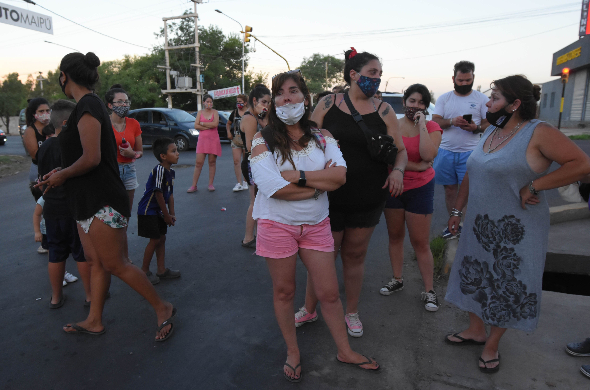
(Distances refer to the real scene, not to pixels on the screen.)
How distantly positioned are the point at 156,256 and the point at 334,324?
2.59 metres

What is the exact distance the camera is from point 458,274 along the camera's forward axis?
284 centimetres

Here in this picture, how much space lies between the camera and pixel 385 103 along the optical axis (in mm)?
2992

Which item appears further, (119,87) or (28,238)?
(28,238)

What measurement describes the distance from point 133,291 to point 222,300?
0.92 m

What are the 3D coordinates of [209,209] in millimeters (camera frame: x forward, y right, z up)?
(6828, -1474, -251)

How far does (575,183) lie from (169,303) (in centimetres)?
320

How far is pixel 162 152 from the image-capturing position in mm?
4016

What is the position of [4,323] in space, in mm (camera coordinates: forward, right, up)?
(3281, -2411, -1063)

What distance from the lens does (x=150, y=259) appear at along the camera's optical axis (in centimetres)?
400

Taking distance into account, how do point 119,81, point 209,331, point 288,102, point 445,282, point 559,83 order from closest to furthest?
1. point 288,102
2. point 209,331
3. point 445,282
4. point 559,83
5. point 119,81

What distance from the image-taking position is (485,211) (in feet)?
8.60

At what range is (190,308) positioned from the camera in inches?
137

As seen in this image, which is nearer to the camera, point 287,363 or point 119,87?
point 287,363

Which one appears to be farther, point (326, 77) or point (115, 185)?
point (326, 77)

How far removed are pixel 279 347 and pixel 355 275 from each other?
2.54ft

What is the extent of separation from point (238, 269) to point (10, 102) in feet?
177

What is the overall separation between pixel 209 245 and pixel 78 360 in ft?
7.73

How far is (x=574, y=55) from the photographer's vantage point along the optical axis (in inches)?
1085

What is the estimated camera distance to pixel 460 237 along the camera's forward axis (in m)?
2.88

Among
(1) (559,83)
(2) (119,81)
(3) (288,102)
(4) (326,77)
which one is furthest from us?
(4) (326,77)

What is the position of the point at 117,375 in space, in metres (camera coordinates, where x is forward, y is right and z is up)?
(2.61, -1.17, -1.19)

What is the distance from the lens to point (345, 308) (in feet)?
11.4
